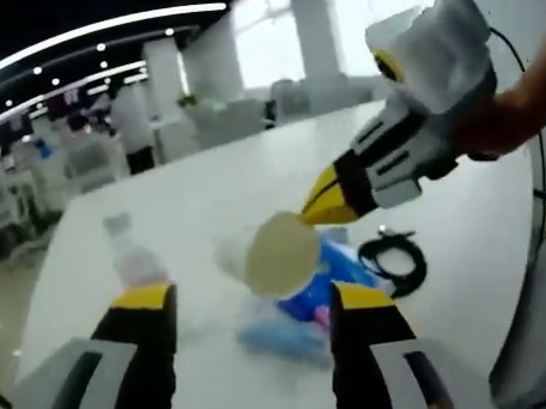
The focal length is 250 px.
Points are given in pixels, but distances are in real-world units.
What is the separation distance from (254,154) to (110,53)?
239.95 inches

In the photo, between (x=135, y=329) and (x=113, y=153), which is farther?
(x=113, y=153)

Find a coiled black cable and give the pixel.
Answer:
(395, 261)

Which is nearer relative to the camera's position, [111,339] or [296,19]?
[111,339]

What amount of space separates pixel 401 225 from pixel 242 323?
308 millimetres

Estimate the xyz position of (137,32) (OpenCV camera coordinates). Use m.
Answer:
(-2.754, -3.501, 3.794)

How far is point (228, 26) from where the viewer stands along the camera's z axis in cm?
406.0

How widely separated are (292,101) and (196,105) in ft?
3.570

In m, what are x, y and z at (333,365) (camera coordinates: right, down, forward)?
(0.066, 0.168, 0.221)

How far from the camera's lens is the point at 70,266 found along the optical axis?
420 millimetres

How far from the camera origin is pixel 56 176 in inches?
135.12

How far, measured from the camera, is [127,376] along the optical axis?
0.164ft

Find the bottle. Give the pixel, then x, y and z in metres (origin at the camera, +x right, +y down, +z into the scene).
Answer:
(132, 254), at (-0.135, 0.052, 0.218)

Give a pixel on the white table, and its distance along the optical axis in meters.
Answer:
[216, 181], 0.752 meters

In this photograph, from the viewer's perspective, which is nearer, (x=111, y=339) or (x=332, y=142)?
(x=111, y=339)

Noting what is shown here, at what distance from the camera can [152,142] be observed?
8.368 ft

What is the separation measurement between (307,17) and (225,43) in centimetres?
233.0

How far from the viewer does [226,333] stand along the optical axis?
27.9cm

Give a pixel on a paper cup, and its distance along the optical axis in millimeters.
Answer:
(278, 254), 186 millimeters

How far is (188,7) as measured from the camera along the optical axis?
3.240m

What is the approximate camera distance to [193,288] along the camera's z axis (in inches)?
14.00
